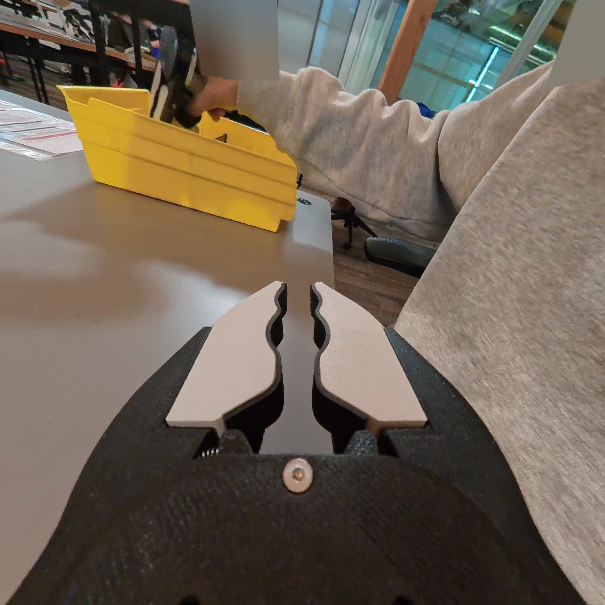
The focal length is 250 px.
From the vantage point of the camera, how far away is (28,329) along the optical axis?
177 millimetres

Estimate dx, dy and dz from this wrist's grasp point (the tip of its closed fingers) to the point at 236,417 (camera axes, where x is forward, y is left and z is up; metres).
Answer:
(-0.079, 0.015, -0.039)

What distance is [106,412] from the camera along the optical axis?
0.154 metres

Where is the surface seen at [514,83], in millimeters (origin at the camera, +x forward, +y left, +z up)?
(259, -216, 224)

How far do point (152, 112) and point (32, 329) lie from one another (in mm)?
363

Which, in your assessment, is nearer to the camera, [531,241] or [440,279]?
[531,241]

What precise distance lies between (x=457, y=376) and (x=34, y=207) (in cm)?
46.4

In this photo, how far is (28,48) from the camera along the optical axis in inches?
61.24

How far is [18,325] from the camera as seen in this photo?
0.582 feet

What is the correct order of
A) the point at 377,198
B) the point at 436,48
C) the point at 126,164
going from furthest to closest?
the point at 436,48 → the point at 377,198 → the point at 126,164

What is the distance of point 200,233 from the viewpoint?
0.339 meters

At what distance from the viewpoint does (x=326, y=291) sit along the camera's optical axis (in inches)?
4.60

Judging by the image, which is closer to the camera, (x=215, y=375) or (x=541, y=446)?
(x=215, y=375)

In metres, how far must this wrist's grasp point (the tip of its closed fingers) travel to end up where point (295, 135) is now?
0.308

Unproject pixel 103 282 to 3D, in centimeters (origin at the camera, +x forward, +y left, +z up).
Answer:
(22.9, 17.9, 1.8)

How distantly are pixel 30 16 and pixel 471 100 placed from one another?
597.0cm

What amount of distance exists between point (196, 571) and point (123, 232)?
33.8 cm

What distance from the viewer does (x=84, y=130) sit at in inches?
12.28

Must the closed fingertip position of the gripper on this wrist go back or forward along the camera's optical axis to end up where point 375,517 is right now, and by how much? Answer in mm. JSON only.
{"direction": "back", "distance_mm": 100}

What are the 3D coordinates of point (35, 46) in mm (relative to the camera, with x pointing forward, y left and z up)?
(1578, 1662, 1593)

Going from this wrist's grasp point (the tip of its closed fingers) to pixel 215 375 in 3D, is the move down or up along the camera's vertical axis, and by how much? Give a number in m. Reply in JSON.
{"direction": "down", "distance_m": 0.031}

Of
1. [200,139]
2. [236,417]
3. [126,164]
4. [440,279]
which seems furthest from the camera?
[126,164]

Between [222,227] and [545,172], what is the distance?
0.348m

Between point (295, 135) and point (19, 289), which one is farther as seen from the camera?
point (295, 135)

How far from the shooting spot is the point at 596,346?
0.147 metres

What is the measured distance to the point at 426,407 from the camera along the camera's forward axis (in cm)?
6.6

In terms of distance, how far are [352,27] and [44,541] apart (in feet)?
24.184
